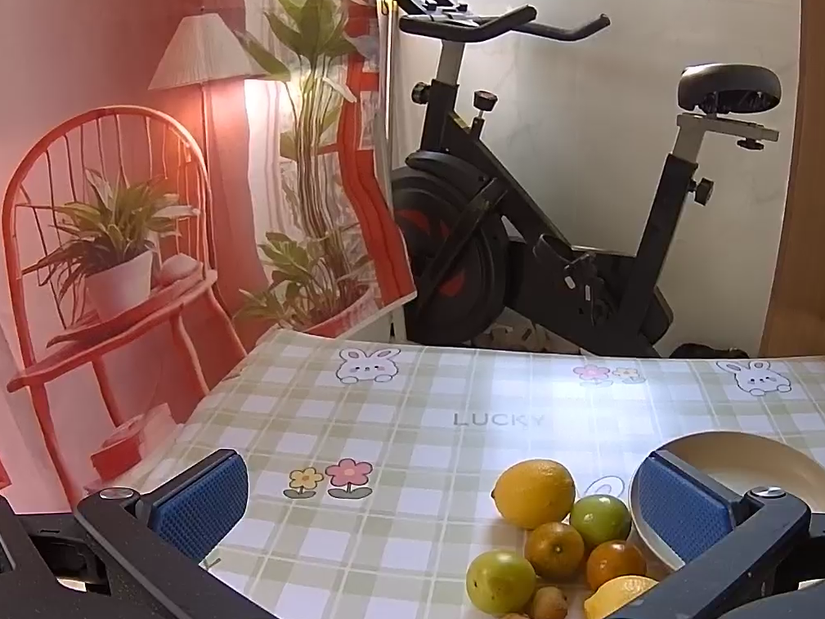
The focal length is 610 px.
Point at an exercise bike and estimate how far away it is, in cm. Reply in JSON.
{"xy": [482, 244], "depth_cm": 138.2}
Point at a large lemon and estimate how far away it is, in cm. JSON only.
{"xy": [536, 492], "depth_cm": 42.4}
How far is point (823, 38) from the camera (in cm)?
59.5
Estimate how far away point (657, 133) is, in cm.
135.2
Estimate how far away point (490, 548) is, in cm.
43.3
